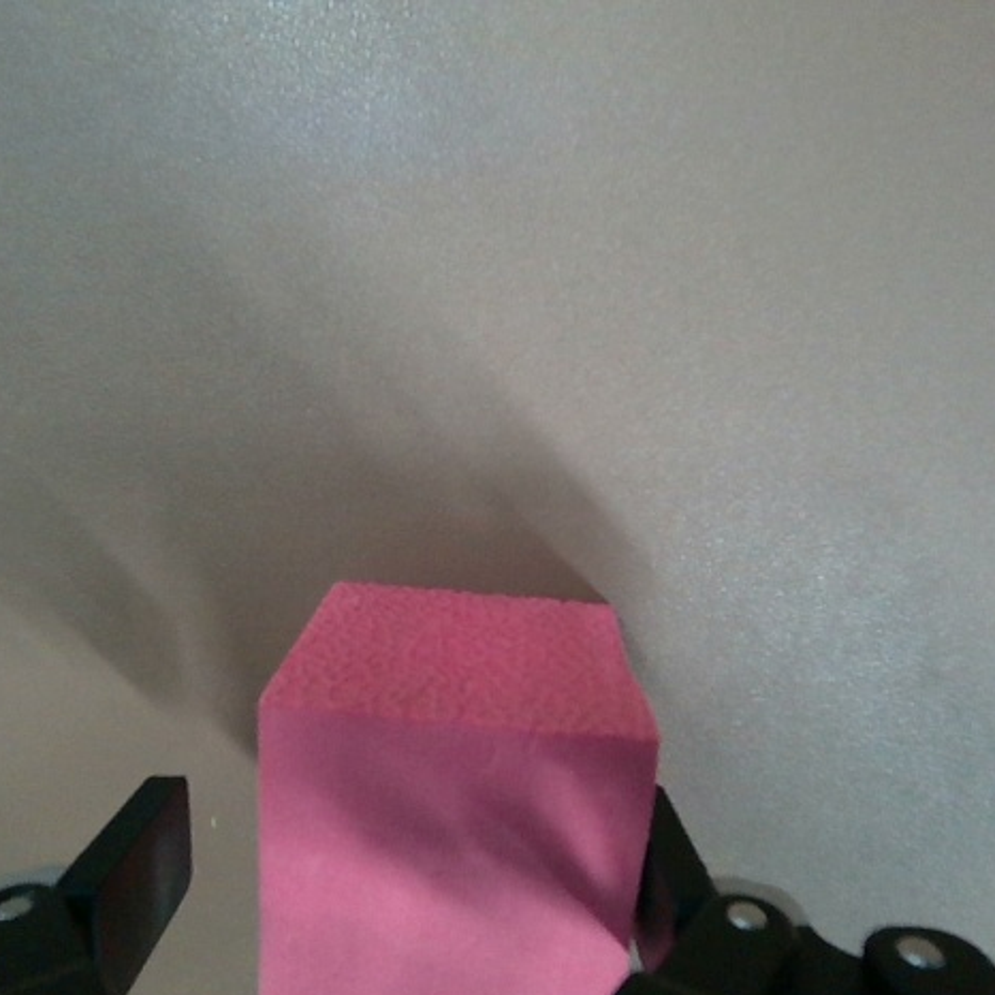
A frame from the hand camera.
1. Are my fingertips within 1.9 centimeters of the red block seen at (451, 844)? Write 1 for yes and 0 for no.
0
